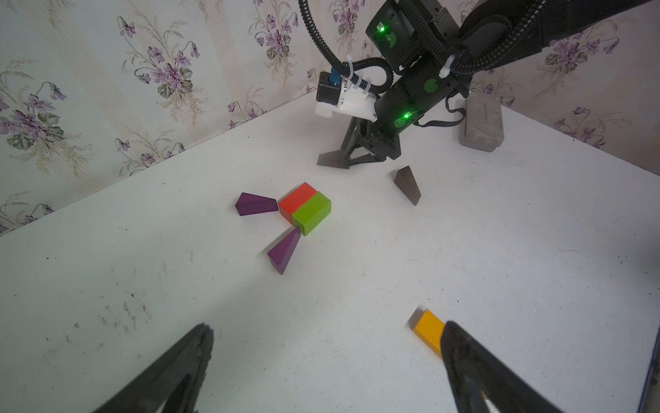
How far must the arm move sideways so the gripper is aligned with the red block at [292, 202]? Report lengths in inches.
The off-center distance of the red block at [292, 202] from the gripper centerline is 2.1 inches to the left.

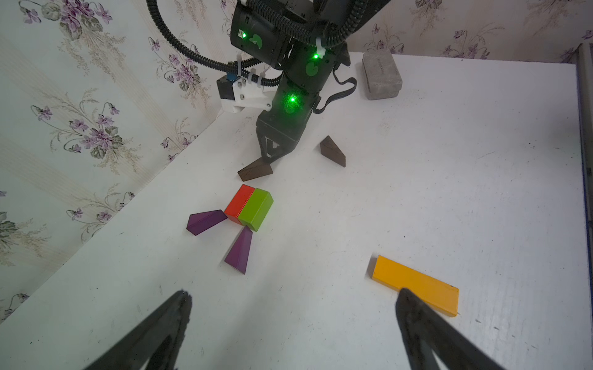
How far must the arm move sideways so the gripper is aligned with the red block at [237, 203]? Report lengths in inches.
The off-center distance of the red block at [237, 203] from the gripper centerline is 3.7 inches to the left.

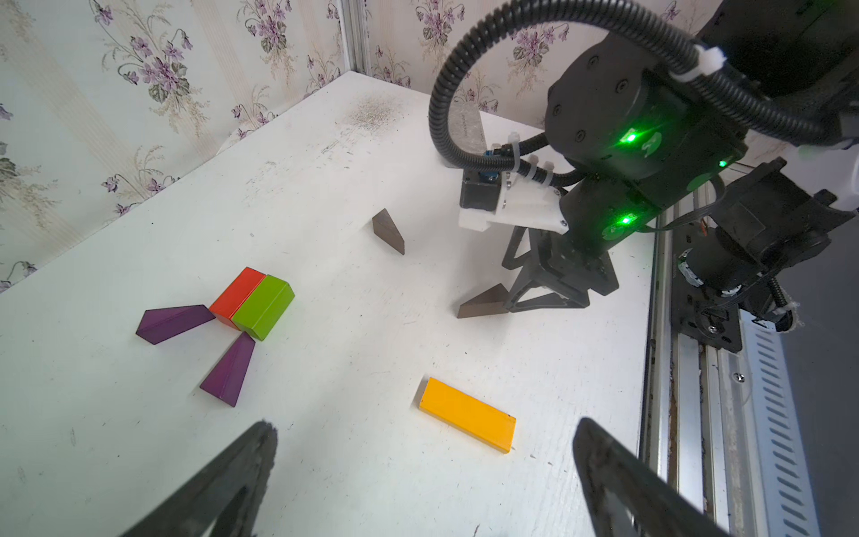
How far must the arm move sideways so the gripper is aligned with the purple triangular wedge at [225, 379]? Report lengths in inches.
The off-center distance of the purple triangular wedge at [225, 379] from the gripper centerline is 7.4 inches to the left.

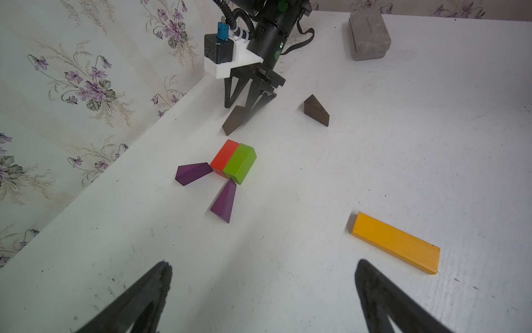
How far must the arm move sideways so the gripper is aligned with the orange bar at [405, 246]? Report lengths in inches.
The off-center distance of the orange bar at [405, 246] from the gripper centerline is 6.8 inches to the right.

